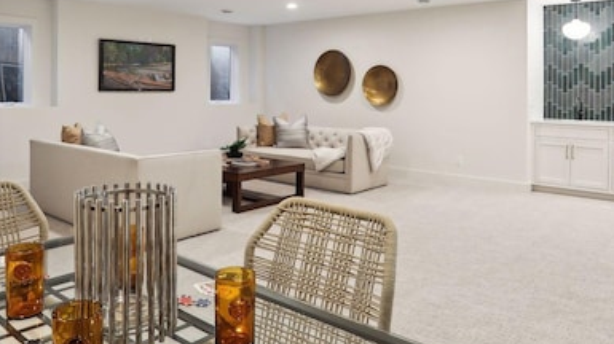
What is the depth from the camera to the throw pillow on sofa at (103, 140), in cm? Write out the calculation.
Edges: (81, 139), (119, 146)
Physical size across the view ≈ 35.8 cm
Apparent size = √((119 − 81)² + (146 − 139)²) = 39 px
Focal length ≈ 530 px
Distance from the camera = focal length × physical size ÷ apparent size = 530 × 35.8 ÷ 39 = 486.5 cm
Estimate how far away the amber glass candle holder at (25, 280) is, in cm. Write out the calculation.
Edges: (25, 241), (25, 318)
Physical size across the view ≈ 18.7 cm
Apparent size = 318 − 241 = 77 px
Distance from the camera = focal length × physical size ÷ apparent size = 530 × 18.7 ÷ 77 = 128.7 cm
